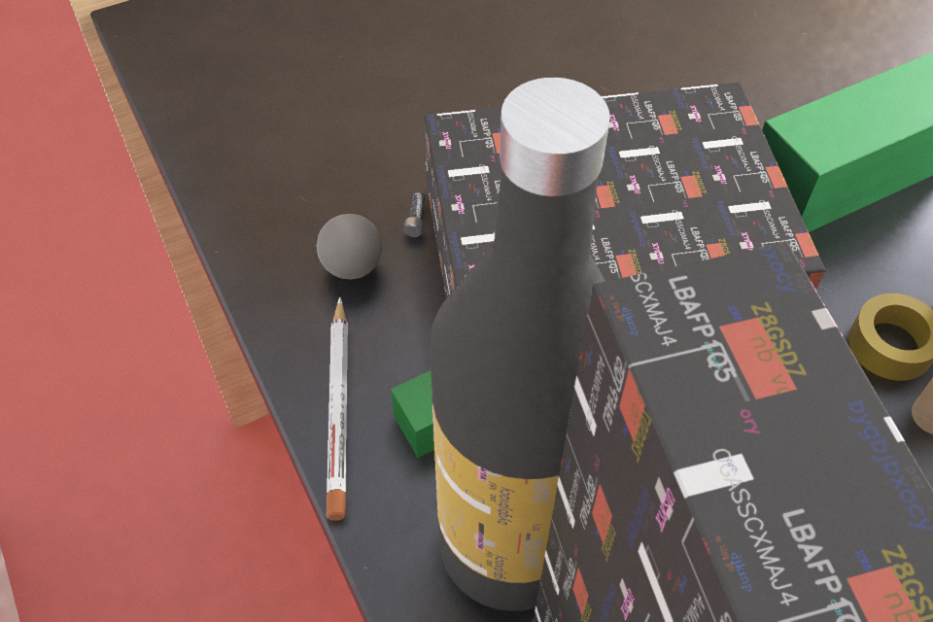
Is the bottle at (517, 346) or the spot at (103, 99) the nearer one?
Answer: Of the bottle at (517, 346) and the spot at (103, 99), nearest the camera position is the bottle at (517, 346).
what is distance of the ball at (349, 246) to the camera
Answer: Measured from the camera, the ball at (349, 246) is 59.0 cm away.
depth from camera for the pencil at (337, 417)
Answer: The pencil at (337, 417) sits 55.4 cm from the camera.
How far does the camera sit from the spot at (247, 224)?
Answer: The z-distance from the camera to the spot at (247, 224) is 64.6 cm.
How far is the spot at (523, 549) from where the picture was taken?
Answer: The spot at (523, 549) has a depth from the camera of 43.5 cm.
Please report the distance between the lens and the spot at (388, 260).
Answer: From where the picture was taken, the spot at (388, 260) is about 62.9 cm away.
